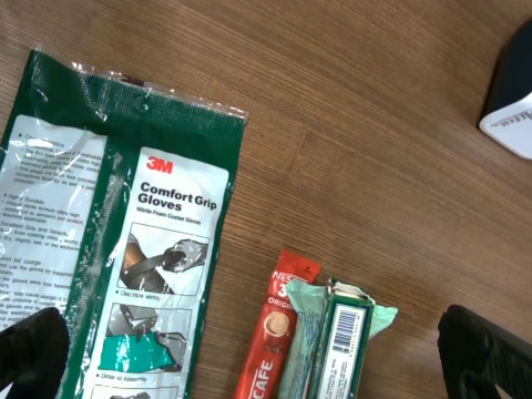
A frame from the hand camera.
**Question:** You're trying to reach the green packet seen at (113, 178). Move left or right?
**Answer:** left

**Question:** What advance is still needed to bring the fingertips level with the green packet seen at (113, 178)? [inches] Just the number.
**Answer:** 5.0

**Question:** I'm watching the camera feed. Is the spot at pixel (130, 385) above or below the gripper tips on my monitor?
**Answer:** below

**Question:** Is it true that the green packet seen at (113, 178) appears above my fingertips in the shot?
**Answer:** yes

